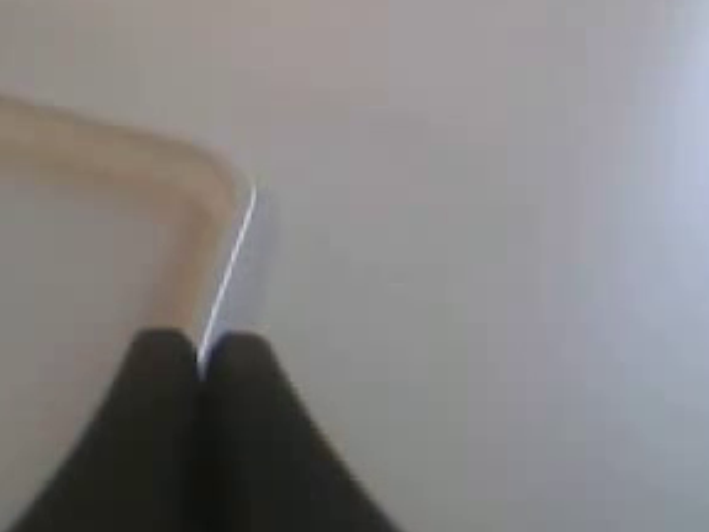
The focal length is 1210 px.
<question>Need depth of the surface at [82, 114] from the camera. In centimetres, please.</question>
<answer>39.3 centimetres</answer>
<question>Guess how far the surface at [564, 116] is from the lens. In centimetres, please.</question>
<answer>46.3 centimetres</answer>
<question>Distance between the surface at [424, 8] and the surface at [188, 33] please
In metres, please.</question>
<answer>0.106 metres</answer>
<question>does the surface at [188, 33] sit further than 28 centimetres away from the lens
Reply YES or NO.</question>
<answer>YES</answer>
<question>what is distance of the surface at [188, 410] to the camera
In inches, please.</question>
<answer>3.9 inches</answer>
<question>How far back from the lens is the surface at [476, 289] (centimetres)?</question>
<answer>38.0 centimetres</answer>
